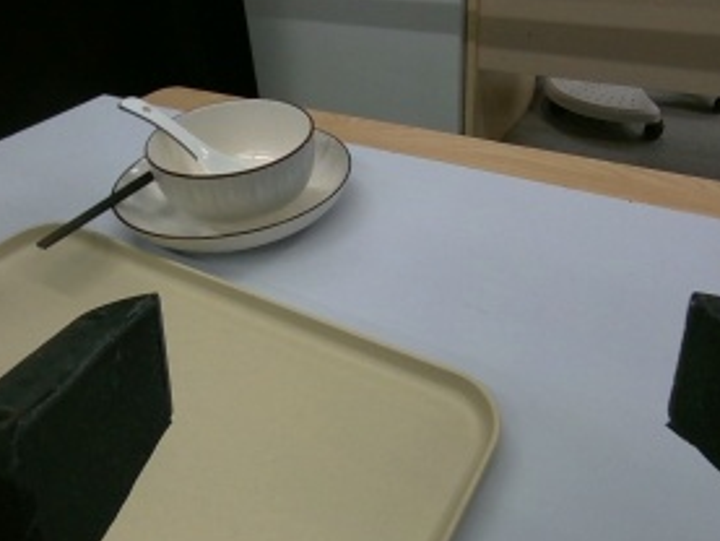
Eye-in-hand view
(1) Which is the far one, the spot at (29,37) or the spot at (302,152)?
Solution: the spot at (29,37)
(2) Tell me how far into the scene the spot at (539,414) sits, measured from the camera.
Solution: roughly 26.8 centimeters
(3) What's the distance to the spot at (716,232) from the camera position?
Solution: roughly 37.0 centimeters
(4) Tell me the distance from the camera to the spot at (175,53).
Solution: roughly 145.8 centimeters
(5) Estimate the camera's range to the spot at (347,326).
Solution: roughly 32.8 centimeters
